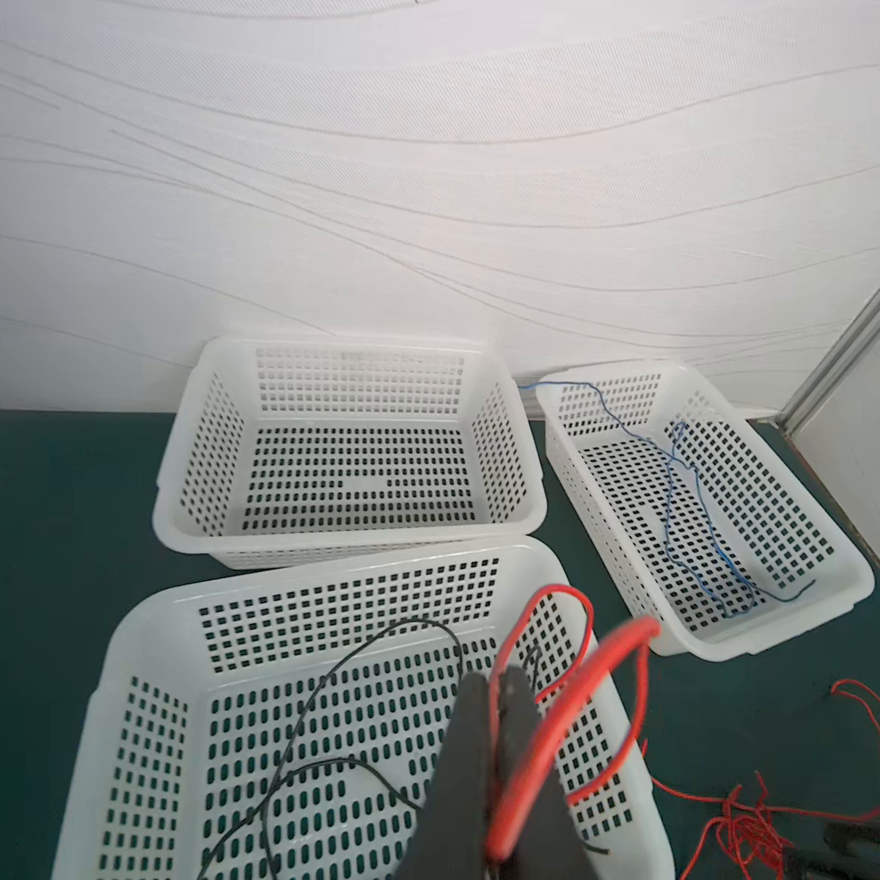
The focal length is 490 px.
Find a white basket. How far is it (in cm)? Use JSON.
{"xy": [336, 450], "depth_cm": 60.9}
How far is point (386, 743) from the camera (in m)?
0.417
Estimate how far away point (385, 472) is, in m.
0.601
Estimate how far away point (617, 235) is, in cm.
56.2
